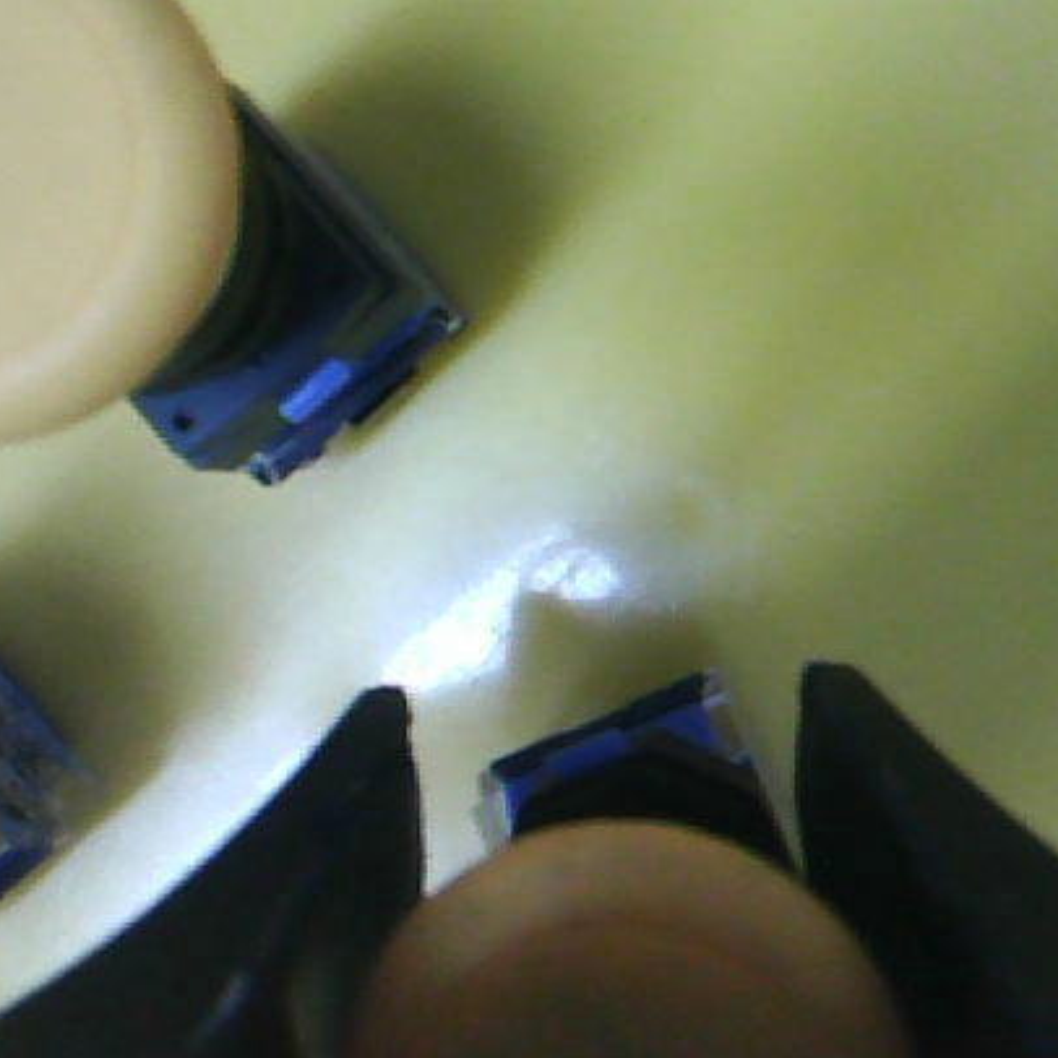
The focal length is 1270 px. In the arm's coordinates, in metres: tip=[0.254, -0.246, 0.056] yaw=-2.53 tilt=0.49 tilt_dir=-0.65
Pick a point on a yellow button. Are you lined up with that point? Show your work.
Yellow button: pixel (634, 942)
Where the gripper would land: (621, 774)
Gap right in the image ≈ 0.007 m
Gap up in the image ≈ -0.004 m
Image right, in the arm's axes = (cos(yaw), sin(yaw)) = (cos(-2.53), sin(-2.53)) = (-0.819, -0.574)
Image up, in the arm's axes = (-sin(yaw), cos(yaw)) = (0.574, -0.819)
Move = gap right * image right + gap up * image up = 0.007 * (-0.819, -0.574) + (-0.004) * (0.574, -0.819) = (-0.008, -0.001) m
New position = tip + move = (0.254, -0.246) + (-0.008, -0.001) = (0.246, -0.247) m
Length of the move = sqrt((-0.008)^2 + (-0.001)^2) = 0.008 m
Lined up (within 0.02 m)? 0.008 < 0.02, so yes
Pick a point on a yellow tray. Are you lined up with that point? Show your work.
Yellow tray: pixel (947, 274)
Where the gripper would land: (621, 774)
Gap right in the image ≈ 0.038 m
Gap up in the image ≈ 0.055 m
Image right, in the arm's axes = (cos(yaw), sin(yaw)) = (cos(-2.53), sin(-2.53)) = (-0.819, -0.574)
Image up, in the arm's axes = (-sin(yaw), cos(yaw)) = (0.574, -0.819)
Move = gap right * image right + gap up * image up = 0.038 * (-0.819, -0.574) + 0.055 * (0.574, -0.819) = (0.000, -0.067) m
New position = tip + move = (0.254, -0.246) + (0.000, -0.067) = (0.254, -0.313) m
Length of the move = sqrt(0.000^2 + (-0.067)^2) = 0.067 m
Lined up (within 0.02 m)? 0.067 >= 0.02, so no
